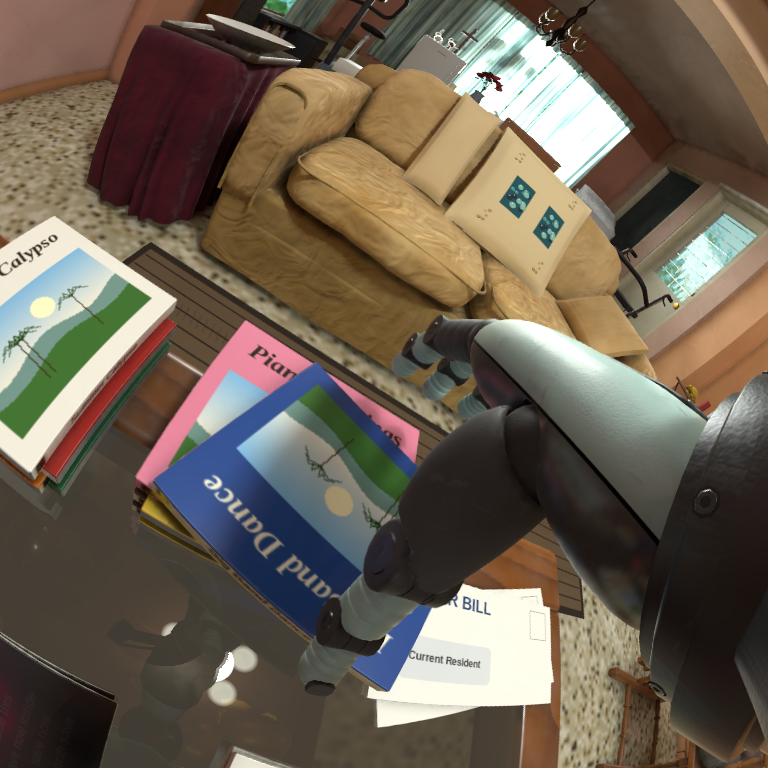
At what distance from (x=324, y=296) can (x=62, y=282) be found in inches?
35.50

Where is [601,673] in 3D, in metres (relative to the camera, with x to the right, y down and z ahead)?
(0.809, 1.077, 0.983)

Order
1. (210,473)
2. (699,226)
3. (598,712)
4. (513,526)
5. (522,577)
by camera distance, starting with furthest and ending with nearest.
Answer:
(699,226)
(598,712)
(522,577)
(210,473)
(513,526)

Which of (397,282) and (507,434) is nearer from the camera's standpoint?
(507,434)

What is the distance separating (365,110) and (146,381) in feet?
4.32

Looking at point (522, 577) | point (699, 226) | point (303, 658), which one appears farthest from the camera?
point (699, 226)

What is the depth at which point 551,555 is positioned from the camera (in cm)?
36.8

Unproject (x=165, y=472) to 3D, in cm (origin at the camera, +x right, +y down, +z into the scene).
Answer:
(-9.2, 3.7, 14.1)

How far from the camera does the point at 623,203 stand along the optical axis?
11.307 feet

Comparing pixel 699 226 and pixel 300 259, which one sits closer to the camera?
pixel 300 259

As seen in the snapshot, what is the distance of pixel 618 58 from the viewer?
2391mm

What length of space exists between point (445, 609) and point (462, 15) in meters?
4.57

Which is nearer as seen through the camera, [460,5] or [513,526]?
[513,526]

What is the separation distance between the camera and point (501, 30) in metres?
2.60

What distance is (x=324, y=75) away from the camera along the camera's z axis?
79.1 centimetres

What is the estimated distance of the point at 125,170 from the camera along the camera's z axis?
0.79 metres

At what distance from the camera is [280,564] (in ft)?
0.49

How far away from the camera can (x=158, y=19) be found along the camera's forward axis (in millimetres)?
1086

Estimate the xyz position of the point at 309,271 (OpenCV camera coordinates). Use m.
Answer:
(-0.203, -0.306, 1.005)

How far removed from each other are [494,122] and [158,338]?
132.6 cm

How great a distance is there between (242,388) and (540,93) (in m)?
4.49

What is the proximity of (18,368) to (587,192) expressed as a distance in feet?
13.20

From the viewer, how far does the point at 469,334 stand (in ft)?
0.44
